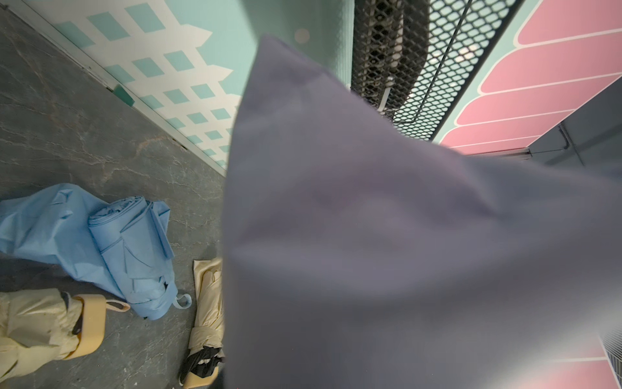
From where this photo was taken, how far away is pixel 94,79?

Close to 11.2 in.

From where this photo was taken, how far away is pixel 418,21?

Close to 5.1 in.

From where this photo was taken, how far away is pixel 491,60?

Close to 15.4 in.

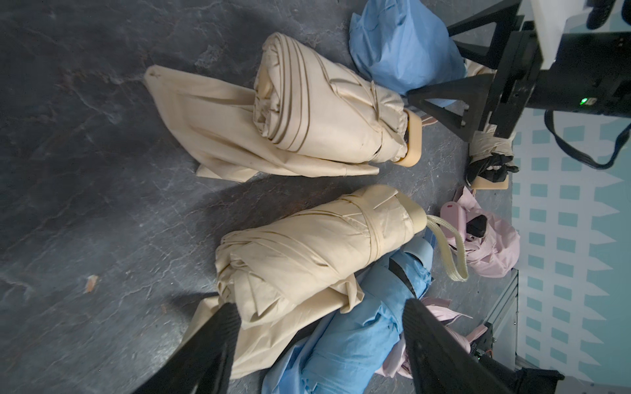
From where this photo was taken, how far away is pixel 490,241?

Close to 12.4 in.

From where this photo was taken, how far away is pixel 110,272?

Close to 4.8 in.

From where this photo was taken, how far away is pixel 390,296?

Close to 8.0 in.

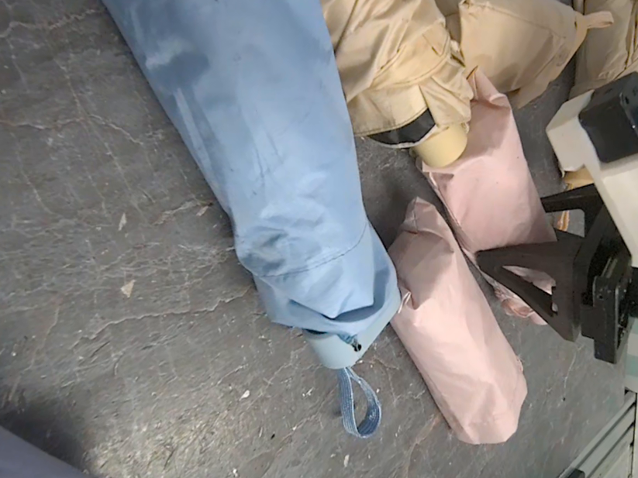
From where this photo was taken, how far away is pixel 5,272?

Close to 7.2 in.

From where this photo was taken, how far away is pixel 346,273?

Close to 8.6 in.

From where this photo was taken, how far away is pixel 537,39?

Close to 12.3 in.

